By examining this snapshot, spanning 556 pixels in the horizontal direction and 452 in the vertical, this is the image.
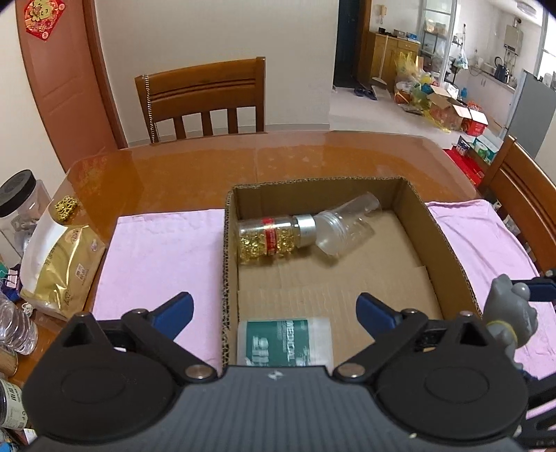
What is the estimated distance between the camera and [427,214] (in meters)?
0.291

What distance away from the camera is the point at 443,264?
260 millimetres

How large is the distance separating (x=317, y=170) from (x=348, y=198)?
12.9 cm

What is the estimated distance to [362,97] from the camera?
281.5 centimetres

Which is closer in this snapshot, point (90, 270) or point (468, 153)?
point (90, 270)

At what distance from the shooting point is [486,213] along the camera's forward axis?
1.273 ft

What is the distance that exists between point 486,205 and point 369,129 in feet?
6.762

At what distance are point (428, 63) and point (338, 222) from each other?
4226 millimetres

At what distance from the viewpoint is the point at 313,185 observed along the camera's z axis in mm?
332

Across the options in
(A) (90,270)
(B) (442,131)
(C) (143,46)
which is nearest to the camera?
(A) (90,270)

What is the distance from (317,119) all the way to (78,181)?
1.982 m

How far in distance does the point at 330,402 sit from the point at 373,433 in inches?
0.52

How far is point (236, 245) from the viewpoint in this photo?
0.980ft

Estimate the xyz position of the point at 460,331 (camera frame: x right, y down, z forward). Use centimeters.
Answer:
(6.8, 3.6, 7.1)

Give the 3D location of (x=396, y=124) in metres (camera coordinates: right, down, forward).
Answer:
(1.279, -1.142, 2.335)

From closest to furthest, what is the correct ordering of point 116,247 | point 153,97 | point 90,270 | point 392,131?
point 90,270 → point 116,247 → point 153,97 → point 392,131

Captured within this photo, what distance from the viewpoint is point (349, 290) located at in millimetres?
286

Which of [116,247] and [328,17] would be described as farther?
[328,17]

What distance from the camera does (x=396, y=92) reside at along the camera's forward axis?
281.4cm

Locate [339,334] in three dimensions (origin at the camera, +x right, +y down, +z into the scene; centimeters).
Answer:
(6.8, 10.6, 25.3)

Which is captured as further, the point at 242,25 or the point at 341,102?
the point at 341,102

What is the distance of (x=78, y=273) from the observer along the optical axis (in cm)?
26.8

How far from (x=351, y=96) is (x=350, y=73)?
3.097 feet
